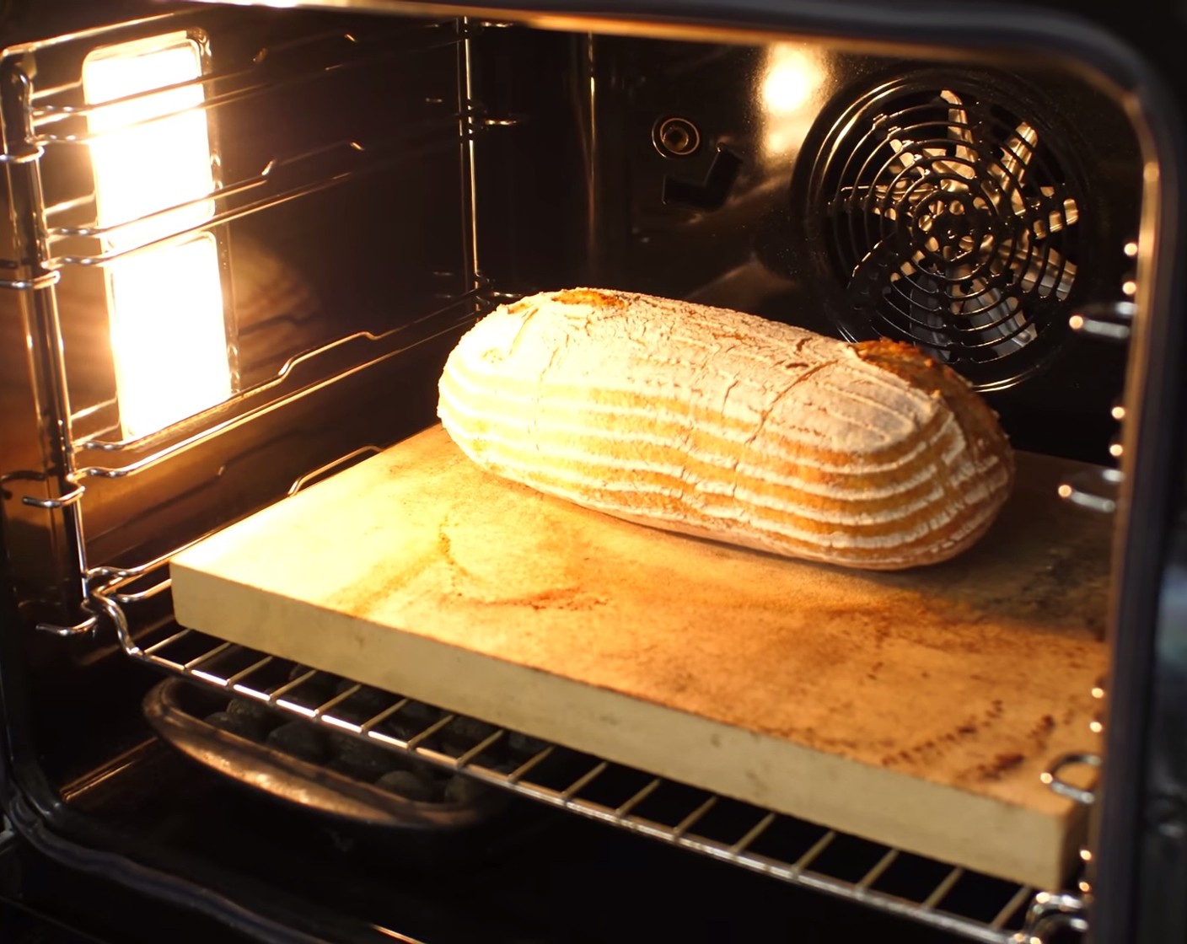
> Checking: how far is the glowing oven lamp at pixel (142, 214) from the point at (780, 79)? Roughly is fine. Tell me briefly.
About 1ft.
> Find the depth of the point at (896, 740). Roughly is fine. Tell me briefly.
Around 3ft.
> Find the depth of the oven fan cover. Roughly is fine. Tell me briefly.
Approximately 4ft.
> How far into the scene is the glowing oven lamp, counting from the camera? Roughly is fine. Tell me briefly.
4ft from the camera.
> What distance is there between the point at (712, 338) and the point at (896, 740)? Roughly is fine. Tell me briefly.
Somewhere around 1ft.
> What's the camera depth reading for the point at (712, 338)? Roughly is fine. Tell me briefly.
4ft or so.
